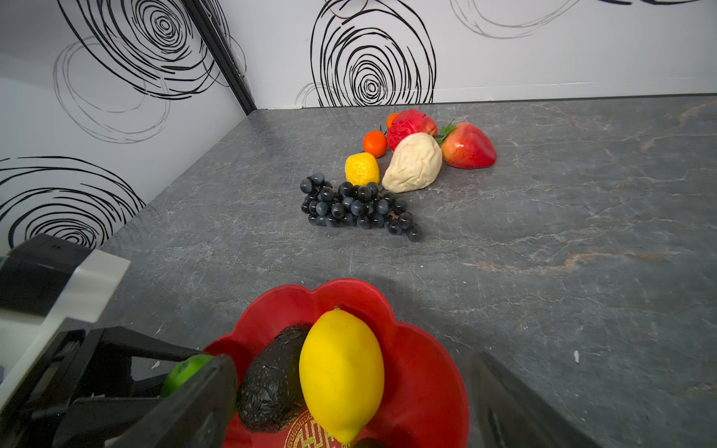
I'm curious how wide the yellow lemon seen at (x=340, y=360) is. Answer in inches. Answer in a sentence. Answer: To fit around the yellow lemon seen at (x=340, y=360), the fingers should spread 2.9 in.
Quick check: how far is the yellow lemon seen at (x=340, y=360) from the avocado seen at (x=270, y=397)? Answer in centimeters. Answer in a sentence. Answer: Taking depth into account, the yellow lemon seen at (x=340, y=360) and the avocado seen at (x=270, y=397) are 6.3 cm apart.
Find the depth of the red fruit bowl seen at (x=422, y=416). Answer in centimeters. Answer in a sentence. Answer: The red fruit bowl seen at (x=422, y=416) sits 19.1 cm from the camera.
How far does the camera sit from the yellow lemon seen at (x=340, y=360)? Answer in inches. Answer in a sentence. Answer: Seen from the camera, the yellow lemon seen at (x=340, y=360) lies at a depth of 7.4 in.
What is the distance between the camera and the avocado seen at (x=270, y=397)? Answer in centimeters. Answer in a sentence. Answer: From the lens, the avocado seen at (x=270, y=397) is about 19.5 cm away.
